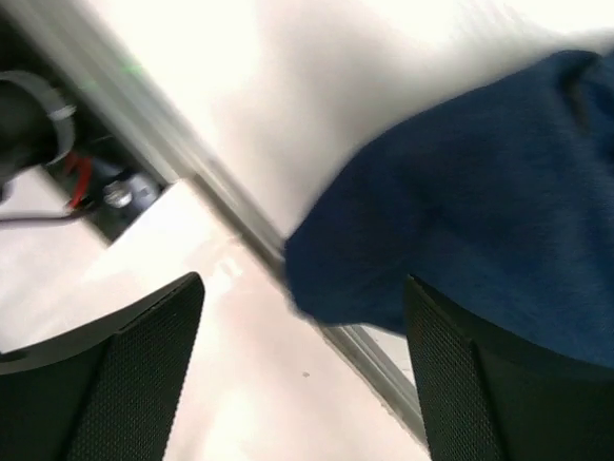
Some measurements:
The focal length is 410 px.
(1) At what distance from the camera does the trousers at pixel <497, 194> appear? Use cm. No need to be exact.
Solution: The trousers at pixel <497, 194> sits about 19 centimetres away.
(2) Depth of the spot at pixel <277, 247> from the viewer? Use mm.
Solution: That's 306 millimetres.
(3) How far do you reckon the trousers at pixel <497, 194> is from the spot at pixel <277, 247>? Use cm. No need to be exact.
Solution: About 17 centimetres.
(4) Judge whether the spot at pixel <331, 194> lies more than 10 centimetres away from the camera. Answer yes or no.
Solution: yes
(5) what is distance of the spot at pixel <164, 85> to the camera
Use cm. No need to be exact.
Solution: The depth is 27 centimetres.
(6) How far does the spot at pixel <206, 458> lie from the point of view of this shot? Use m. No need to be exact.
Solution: 0.53 metres.
